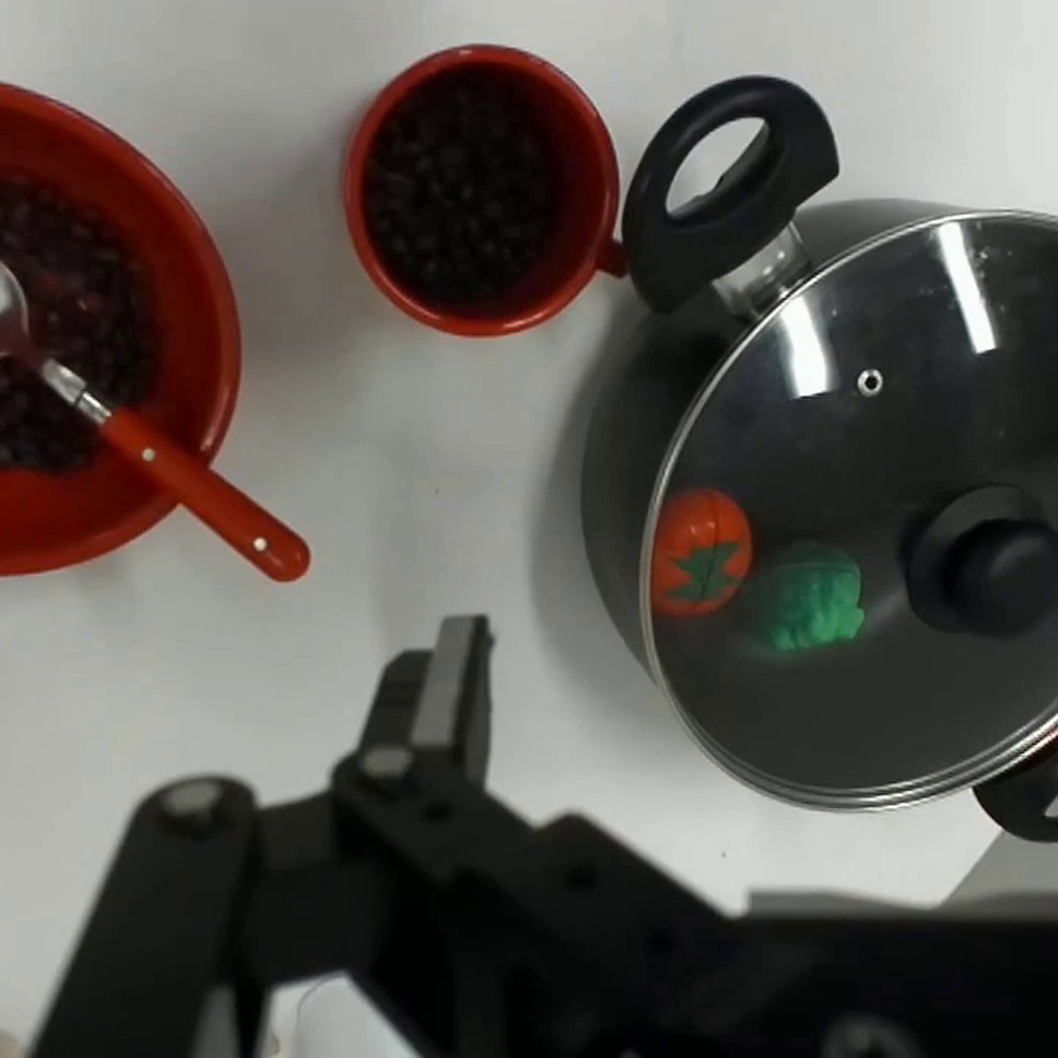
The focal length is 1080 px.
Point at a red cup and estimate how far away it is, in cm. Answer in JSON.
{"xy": [585, 252], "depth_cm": 36.9}
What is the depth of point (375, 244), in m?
0.37
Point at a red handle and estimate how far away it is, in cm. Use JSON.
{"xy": [265, 541], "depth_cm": 37.1}
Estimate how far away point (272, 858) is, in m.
0.11
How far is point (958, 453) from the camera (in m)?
0.40
